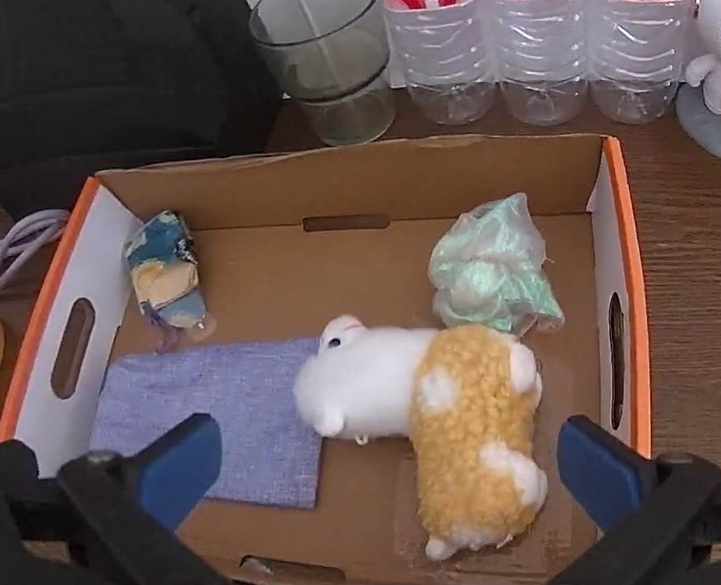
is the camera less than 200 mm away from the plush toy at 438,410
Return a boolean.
false
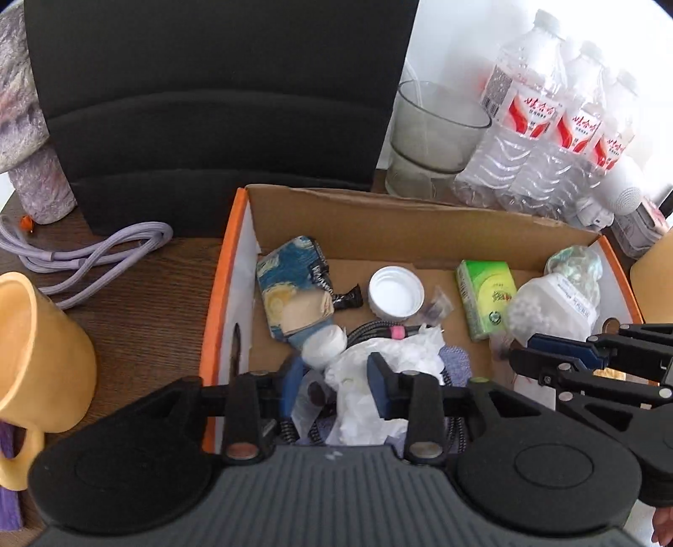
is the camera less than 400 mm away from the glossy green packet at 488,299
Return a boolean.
true
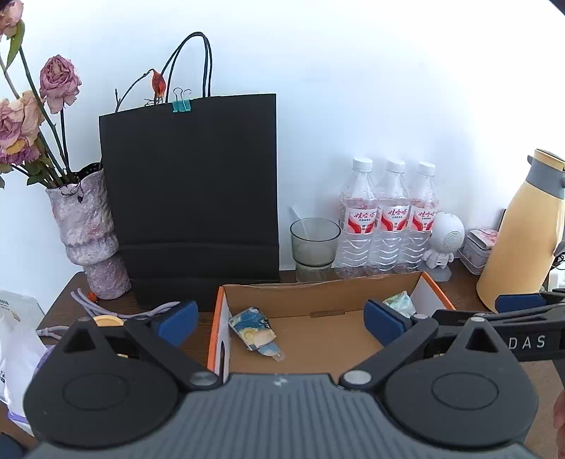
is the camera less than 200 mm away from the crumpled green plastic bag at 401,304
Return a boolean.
false
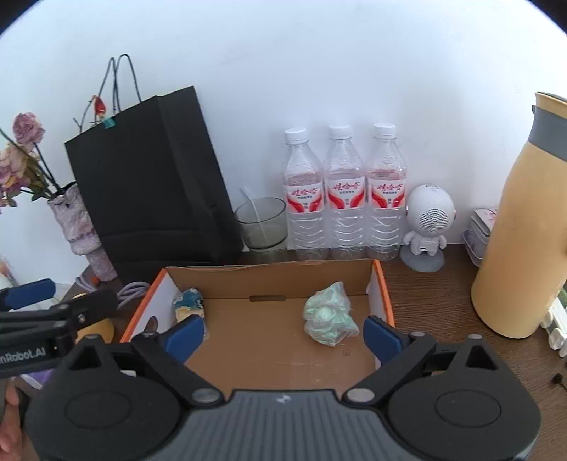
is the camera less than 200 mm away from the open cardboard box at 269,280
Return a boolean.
false
